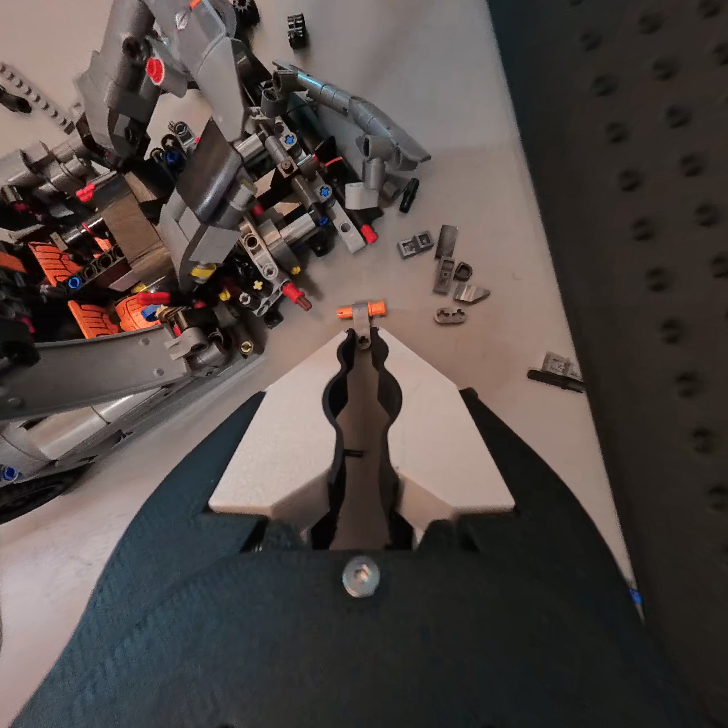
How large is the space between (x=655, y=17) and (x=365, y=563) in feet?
0.759

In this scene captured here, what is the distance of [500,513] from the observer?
0.063m

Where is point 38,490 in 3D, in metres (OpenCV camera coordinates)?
(-0.150, 0.058, 0.140)

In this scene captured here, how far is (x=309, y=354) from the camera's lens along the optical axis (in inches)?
6.18

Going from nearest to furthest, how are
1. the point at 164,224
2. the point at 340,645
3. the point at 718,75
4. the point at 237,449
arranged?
1. the point at 340,645
2. the point at 237,449
3. the point at 164,224
4. the point at 718,75

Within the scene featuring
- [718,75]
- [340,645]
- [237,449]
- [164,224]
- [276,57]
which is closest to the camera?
[340,645]

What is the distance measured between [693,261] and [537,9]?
132 millimetres

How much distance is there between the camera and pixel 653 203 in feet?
0.410

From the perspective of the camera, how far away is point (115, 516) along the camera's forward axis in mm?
162

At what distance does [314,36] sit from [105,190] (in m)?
0.140

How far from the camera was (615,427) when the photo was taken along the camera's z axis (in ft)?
0.429

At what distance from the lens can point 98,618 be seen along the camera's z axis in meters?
0.048

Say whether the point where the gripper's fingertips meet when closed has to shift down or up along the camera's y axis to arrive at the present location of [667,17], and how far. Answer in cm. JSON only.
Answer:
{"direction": "up", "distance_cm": 13.0}

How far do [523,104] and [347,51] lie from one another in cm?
9.7

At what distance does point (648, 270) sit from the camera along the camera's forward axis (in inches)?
4.89

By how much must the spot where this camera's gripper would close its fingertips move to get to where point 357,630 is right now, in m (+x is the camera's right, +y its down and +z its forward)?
(-0.001, 0.053, -0.108)

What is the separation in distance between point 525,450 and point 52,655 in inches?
10.10

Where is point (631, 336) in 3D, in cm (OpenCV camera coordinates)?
(11.0, -1.1, 12.5)

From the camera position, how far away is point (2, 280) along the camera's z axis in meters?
0.115

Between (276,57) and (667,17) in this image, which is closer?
(667,17)

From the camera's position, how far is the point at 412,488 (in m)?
0.067

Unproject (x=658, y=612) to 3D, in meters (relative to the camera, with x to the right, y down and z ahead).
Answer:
(0.121, 0.102, 0.125)

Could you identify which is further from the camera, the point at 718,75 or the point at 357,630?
the point at 718,75

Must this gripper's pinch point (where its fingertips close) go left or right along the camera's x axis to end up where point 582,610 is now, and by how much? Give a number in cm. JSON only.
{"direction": "right", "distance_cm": 3.5}

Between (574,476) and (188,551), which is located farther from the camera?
(574,476)

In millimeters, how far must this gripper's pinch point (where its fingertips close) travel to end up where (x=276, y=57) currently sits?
162

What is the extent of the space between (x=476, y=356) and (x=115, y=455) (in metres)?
0.196
